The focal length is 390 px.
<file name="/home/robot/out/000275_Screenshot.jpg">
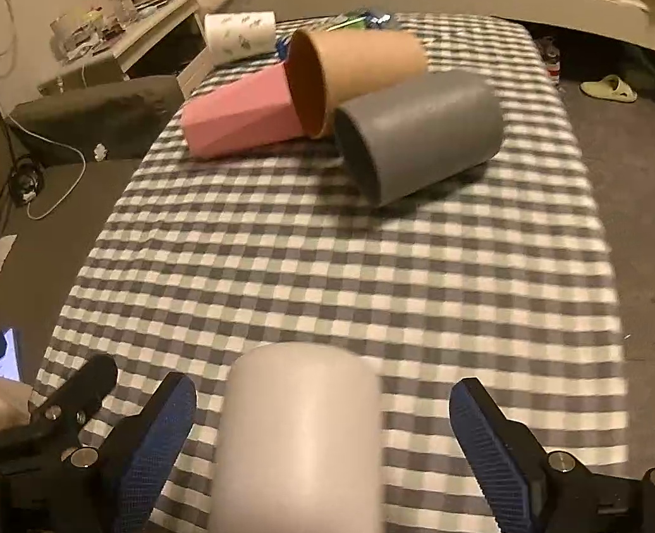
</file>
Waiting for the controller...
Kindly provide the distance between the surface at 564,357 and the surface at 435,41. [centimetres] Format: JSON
{"answer_cm": 36.5}
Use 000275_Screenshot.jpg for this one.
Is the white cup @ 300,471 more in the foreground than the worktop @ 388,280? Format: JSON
{"answer": true}
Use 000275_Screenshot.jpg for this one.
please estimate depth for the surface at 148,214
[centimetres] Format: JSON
{"answer_cm": 30.1}
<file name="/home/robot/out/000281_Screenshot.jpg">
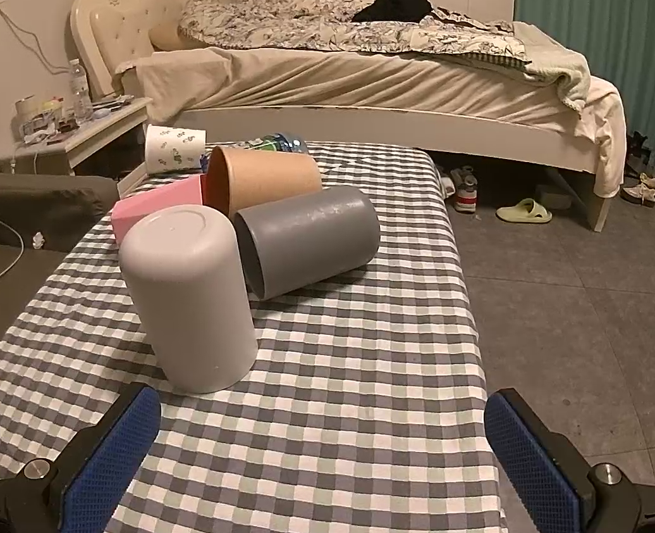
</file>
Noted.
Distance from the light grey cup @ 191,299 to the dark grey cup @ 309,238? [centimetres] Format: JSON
{"answer_cm": 10.9}
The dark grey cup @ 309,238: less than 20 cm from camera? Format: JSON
{"answer": false}
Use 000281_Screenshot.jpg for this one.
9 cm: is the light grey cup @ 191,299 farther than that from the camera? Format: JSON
{"answer": true}
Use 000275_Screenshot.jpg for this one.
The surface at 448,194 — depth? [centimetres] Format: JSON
{"answer_cm": 25.6}
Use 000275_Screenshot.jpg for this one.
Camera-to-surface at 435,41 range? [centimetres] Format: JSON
{"answer_cm": 37.9}
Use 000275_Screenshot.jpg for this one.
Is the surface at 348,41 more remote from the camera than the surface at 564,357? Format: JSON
{"answer": true}
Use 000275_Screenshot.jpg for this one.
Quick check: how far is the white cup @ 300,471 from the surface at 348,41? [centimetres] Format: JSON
{"answer_cm": 25.3}
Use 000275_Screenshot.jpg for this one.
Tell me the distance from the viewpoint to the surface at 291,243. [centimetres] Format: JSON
{"answer_cm": 25.7}
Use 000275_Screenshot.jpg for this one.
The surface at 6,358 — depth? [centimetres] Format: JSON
{"answer_cm": 49.1}
